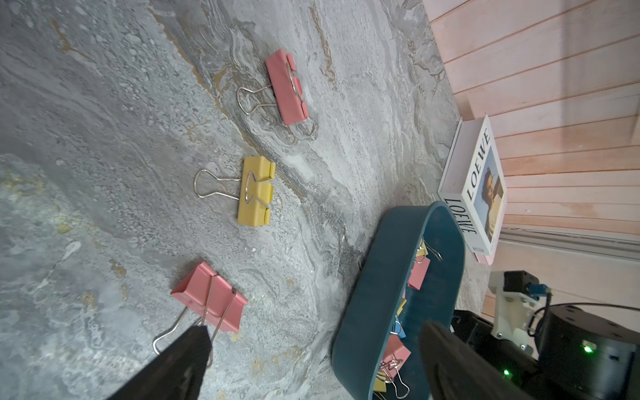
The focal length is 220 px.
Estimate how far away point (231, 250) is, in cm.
17.9
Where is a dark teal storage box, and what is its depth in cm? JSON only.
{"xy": [407, 222], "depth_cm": 25.6}
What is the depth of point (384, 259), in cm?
25.5
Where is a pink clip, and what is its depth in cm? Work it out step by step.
Position in the image: (190, 292)
Opposite edges: (186, 276), (239, 323)
Apparent span = sqrt((239 - 186)^2 + (323 - 276)^2) = 71 px
Physical span ≈ 5.1 cm
Depth = focal length * physical span / apparent span = 220 * 5.1 / 71 = 15.8 cm
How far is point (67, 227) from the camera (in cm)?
12.1
